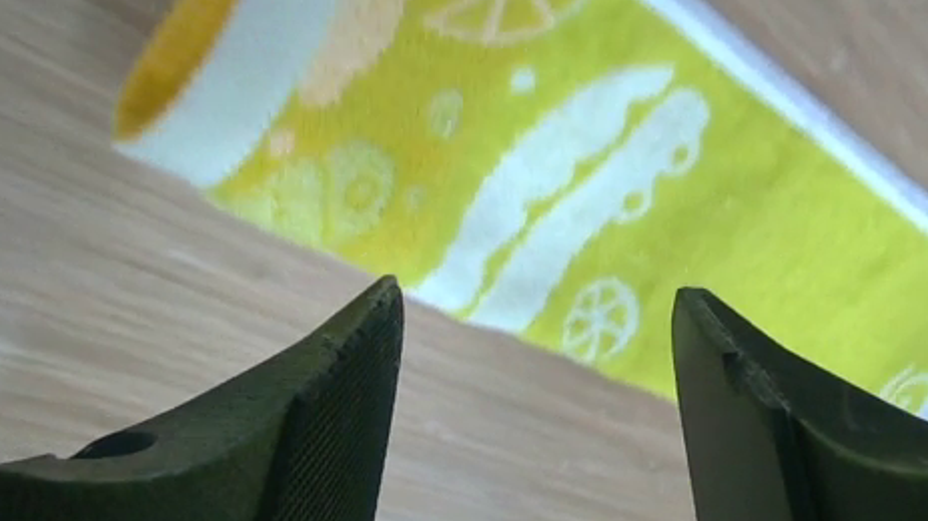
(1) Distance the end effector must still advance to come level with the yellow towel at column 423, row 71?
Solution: 8.0 cm
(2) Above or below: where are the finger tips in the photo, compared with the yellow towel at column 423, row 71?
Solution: Below
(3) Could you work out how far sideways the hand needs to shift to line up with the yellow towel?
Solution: Left by 3.3 cm
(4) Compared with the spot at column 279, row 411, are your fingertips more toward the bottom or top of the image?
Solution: Top
